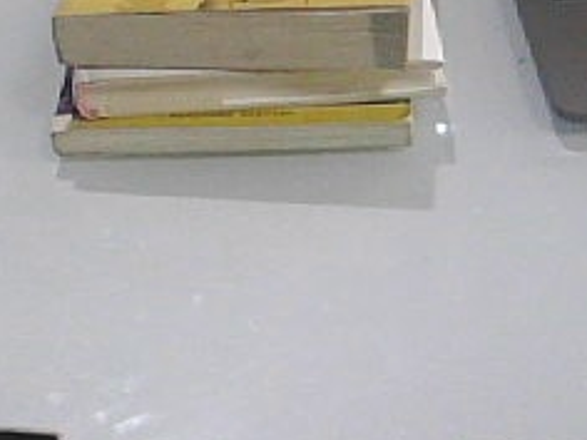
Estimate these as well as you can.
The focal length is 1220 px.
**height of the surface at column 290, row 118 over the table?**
16 mm

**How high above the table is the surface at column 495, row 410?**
0 mm

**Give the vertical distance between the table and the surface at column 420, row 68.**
32 mm

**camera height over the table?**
318 mm

